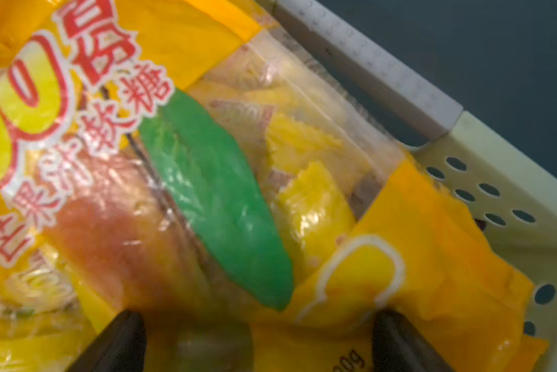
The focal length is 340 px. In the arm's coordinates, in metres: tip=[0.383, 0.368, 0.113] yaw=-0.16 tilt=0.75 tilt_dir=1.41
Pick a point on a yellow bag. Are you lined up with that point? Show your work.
Yellow bag: at (108, 153)
Spot straight below the gripper: (254, 333)
Error right in the picture ~ -0.035 m
Error up in the picture ~ 0.041 m
Picture right, in the arm's axes = (cos(yaw), sin(yaw)) = (cos(-0.16), sin(-0.16)) = (0.987, -0.159)
Picture up, in the arm's axes = (-sin(yaw), cos(yaw)) = (0.159, 0.987)
Move = error right * picture right + error up * picture up = -0.035 * (0.987, -0.159) + 0.041 * (0.159, 0.987) = (-0.028, 0.046) m
New position = tip + move = (0.383, 0.368) + (-0.028, 0.046) = (0.355, 0.414) m
Length of the move = sqrt((-0.028)**2 + 0.046**2) = 0.054 m
Lined up (within 0.02 m)? 0.054 >= 0.02, so no
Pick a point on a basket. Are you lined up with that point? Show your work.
Basket: at (546, 233)
Spot straight below the gripper: (254, 333)
Error right in the picture ~ 0.107 m
Error up in the picture ~ 0.026 m
Picture right, in the arm's axes = (cos(yaw), sin(yaw)) = (cos(-0.16), sin(-0.16)) = (0.987, -0.159)
Picture up, in the arm's axes = (-sin(yaw), cos(yaw)) = (0.159, 0.987)
Move = error right * picture right + error up * picture up = 0.107 * (0.987, -0.159) + 0.026 * (0.159, 0.987) = (0.110, 0.009) m
New position = tip + move = (0.383, 0.368) + (0.110, 0.009) = (0.493, 0.377) m
Length of the move = sqrt(0.110**2 + 0.009**2) = 0.110 m
Lined up (within 0.02 m)? 0.110 >= 0.02, so no
